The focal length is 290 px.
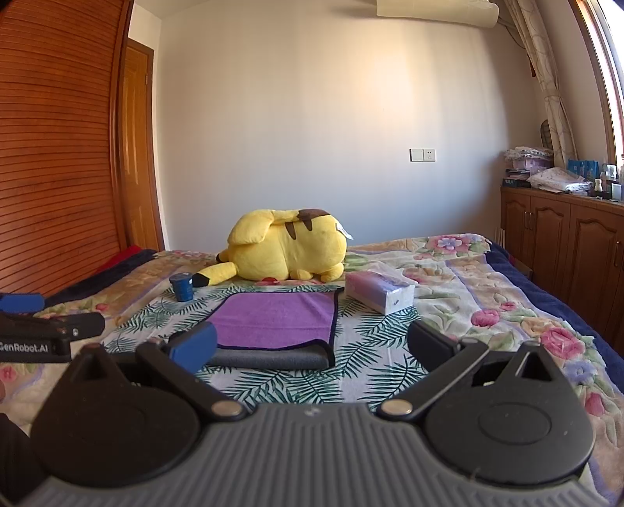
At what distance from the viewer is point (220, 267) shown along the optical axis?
86.2 cm

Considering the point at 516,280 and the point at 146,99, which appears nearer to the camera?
the point at 516,280

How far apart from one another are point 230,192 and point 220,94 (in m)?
0.730

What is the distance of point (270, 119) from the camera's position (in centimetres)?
177.1

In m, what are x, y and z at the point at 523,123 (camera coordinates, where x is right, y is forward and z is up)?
(1.506, 1.503, 0.956)

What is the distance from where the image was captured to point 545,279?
46.91 inches

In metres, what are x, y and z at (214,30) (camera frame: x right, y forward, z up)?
(-0.765, 1.611, 1.733)

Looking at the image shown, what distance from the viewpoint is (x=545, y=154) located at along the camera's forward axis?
128.6 centimetres

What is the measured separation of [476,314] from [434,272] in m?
0.286

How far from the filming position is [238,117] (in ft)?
5.869

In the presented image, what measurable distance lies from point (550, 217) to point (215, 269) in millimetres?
1572

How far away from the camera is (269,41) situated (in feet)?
5.292

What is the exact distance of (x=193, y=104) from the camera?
1.791 metres

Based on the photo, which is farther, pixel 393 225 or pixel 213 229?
pixel 213 229

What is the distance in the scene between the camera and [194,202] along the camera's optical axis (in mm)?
1990

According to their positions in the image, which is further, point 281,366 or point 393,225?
point 393,225

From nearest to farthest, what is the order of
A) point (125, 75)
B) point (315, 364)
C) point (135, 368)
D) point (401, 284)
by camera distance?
point (135, 368) < point (315, 364) < point (401, 284) < point (125, 75)

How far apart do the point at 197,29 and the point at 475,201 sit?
8.110 feet

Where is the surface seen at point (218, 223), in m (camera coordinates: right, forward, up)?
(-0.696, 2.014, 0.239)

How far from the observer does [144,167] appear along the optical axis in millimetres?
1794

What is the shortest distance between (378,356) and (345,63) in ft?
6.100

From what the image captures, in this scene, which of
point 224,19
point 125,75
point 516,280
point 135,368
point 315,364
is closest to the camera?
point 135,368

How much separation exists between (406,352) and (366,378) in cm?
9.6
